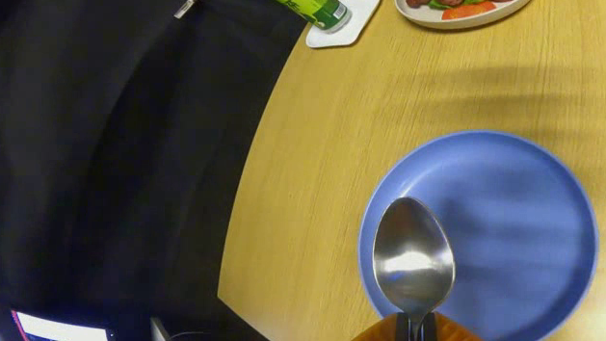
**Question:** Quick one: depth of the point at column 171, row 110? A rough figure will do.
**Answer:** The point at column 171, row 110 sits about 85 cm away.

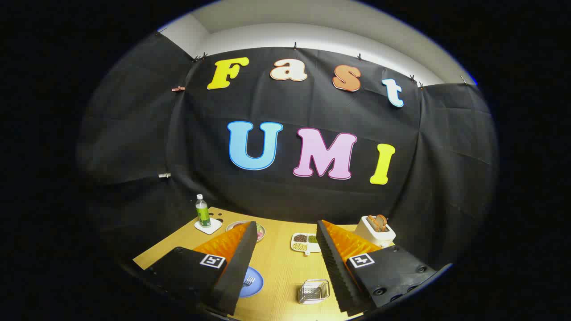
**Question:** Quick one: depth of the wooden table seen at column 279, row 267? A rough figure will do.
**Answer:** The wooden table seen at column 279, row 267 sits about 44 cm away.

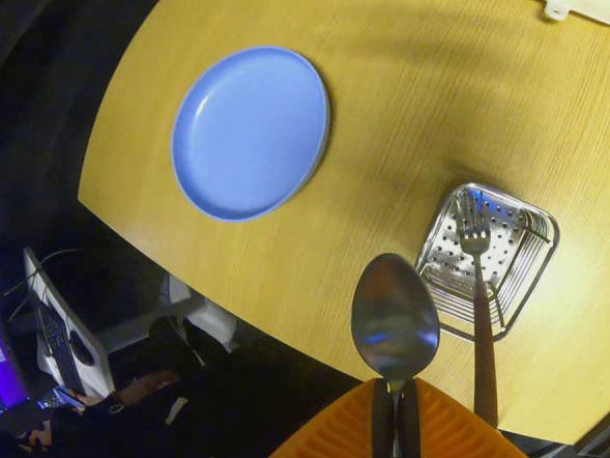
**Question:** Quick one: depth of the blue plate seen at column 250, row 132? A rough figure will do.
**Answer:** The blue plate seen at column 250, row 132 sits about 36 cm away.

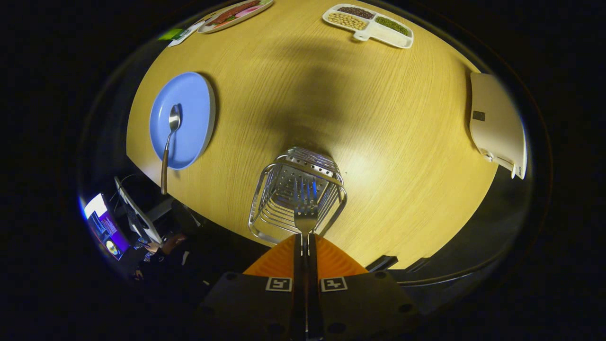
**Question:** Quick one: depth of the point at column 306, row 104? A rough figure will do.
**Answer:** The point at column 306, row 104 sits about 18 cm away.

